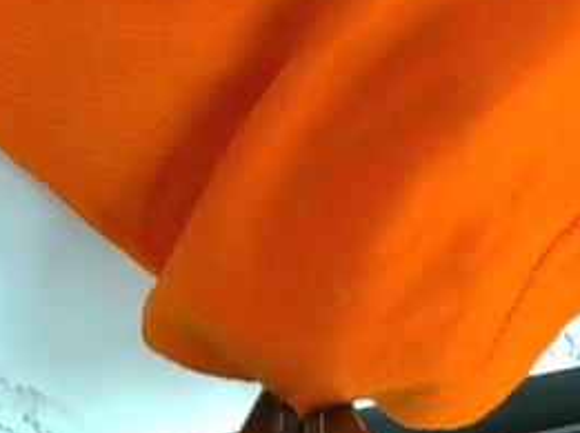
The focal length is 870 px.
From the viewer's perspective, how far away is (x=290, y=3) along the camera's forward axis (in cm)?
13.8

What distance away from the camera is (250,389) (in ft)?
0.553

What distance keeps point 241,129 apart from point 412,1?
0.034m

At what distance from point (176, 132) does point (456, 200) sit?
0.047 meters

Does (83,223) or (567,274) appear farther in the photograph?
(567,274)

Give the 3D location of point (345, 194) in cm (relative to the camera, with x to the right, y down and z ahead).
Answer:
(0.9, -0.3, 14.0)

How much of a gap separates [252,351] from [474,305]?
0.041 metres

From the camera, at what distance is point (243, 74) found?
0.139 m

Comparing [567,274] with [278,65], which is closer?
[278,65]

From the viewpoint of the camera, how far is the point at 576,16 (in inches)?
5.66

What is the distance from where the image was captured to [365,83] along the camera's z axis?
0.463 ft

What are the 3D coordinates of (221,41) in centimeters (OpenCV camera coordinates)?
(-1.1, -2.7, 13.7)

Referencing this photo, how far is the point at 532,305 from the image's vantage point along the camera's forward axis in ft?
0.535

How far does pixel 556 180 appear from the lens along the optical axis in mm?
155

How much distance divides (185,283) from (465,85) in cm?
5.5

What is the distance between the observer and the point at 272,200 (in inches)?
5.50
